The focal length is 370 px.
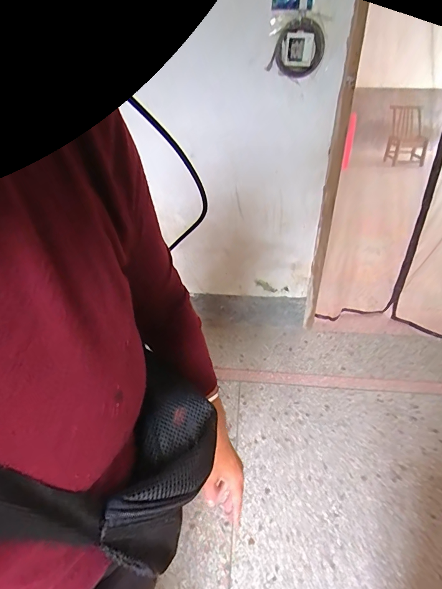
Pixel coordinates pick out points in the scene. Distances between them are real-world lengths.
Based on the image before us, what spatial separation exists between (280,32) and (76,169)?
128.3 centimetres

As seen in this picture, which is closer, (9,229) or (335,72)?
(9,229)

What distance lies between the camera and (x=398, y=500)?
1.17m

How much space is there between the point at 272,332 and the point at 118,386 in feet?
5.33

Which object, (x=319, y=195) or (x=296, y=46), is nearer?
(x=296, y=46)

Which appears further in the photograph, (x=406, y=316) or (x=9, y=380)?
(x=406, y=316)

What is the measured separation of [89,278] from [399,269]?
75.86 inches

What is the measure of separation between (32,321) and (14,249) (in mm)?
37

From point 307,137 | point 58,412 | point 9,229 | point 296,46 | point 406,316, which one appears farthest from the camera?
point 406,316

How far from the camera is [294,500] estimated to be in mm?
1160

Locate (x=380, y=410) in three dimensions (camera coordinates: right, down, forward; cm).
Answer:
(64.0, 46.7, 148.3)

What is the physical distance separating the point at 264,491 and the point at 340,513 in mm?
234

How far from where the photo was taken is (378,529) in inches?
42.89

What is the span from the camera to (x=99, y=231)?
8.76 inches

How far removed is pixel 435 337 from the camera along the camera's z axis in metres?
1.88

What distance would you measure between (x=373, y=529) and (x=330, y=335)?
0.91 meters

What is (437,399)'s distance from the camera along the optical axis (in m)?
1.51

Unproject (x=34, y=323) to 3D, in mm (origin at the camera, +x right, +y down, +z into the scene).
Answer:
(-94, 15, 187)

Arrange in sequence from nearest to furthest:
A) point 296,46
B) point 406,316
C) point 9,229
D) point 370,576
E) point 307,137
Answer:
point 9,229 → point 370,576 → point 296,46 → point 307,137 → point 406,316

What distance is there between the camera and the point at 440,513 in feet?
3.73

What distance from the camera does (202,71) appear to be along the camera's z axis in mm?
1435

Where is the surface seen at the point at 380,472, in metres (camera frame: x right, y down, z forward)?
(0.543, 0.606, 1.252)

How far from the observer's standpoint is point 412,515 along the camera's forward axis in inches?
44.32
